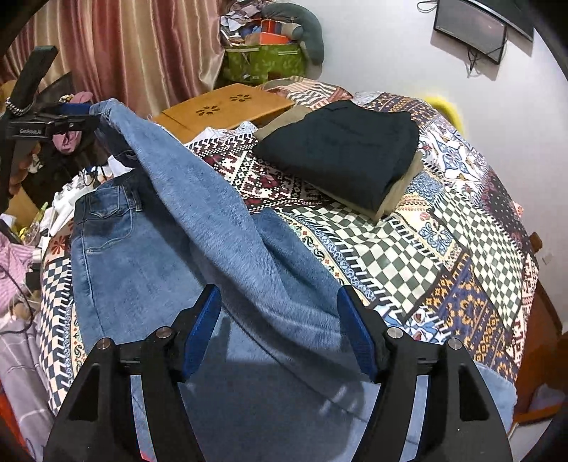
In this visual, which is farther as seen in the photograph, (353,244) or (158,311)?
(353,244)

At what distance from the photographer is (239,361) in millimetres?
141

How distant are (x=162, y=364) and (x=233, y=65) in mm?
1721

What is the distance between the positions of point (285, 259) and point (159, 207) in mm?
192

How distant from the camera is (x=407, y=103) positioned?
461 mm

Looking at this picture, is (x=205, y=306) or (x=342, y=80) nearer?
(x=205, y=306)

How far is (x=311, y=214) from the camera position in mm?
285

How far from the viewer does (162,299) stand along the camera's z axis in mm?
177

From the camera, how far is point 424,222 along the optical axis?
268 mm

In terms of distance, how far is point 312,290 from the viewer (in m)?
0.16

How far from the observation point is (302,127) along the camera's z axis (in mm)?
364

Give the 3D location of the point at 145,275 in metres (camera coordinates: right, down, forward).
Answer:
(-0.135, 0.040, 0.195)

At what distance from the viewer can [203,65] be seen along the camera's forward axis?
1143mm

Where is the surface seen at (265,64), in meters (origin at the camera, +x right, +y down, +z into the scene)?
(-0.066, -1.094, 1.076)

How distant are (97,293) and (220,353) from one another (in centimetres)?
15.6

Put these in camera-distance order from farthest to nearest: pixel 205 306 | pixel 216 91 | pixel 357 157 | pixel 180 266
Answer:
pixel 216 91 > pixel 357 157 > pixel 180 266 > pixel 205 306

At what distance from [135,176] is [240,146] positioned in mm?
203

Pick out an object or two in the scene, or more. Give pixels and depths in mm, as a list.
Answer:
- black garment (348,145): 322 mm
- patchwork quilt (461,220): 264 mm
